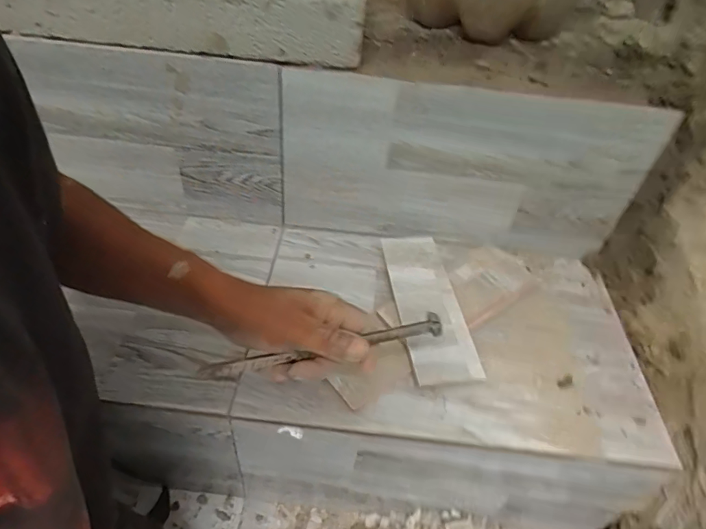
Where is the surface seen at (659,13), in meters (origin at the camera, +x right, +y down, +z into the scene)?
(0.439, -0.360, 0.660)

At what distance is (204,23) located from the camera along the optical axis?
0.469 m

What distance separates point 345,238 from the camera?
1.903 ft

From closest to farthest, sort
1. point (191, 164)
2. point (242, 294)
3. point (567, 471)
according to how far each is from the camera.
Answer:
1. point (242, 294)
2. point (567, 471)
3. point (191, 164)

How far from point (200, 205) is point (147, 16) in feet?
0.681

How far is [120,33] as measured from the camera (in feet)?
1.574

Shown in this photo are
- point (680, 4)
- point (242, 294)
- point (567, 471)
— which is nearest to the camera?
point (242, 294)

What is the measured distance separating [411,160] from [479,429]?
0.930 ft

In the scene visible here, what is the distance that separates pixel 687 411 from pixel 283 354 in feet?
1.439

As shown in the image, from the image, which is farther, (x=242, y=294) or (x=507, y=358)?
(x=507, y=358)

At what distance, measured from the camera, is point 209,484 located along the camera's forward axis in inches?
20.27

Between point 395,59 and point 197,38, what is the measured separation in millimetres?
221

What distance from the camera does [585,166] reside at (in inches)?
19.58

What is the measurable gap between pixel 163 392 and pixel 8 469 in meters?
0.194

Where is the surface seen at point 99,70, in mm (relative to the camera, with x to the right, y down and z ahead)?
(-251, -192, 456)

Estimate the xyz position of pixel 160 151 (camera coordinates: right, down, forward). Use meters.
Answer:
(-0.218, -0.128, 0.521)

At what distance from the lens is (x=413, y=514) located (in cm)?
50.9

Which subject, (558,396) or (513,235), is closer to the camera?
(558,396)

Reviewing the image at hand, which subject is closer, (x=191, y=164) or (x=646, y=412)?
(x=646, y=412)

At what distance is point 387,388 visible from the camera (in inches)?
16.90

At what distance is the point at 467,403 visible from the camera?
43.0 cm

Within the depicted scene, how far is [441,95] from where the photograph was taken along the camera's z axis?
447 mm

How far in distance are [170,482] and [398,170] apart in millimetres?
431
